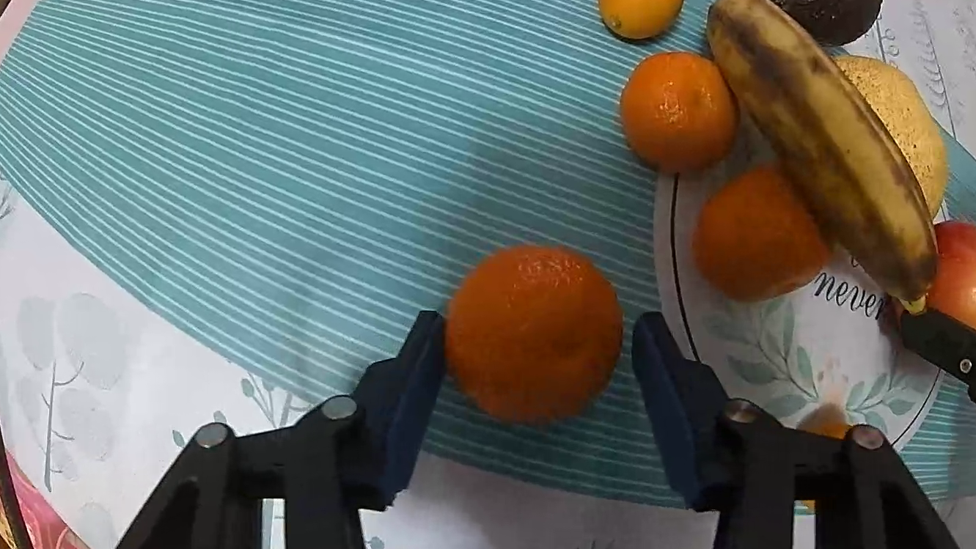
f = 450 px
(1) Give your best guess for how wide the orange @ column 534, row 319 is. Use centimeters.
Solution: Approximately 4.2 centimeters
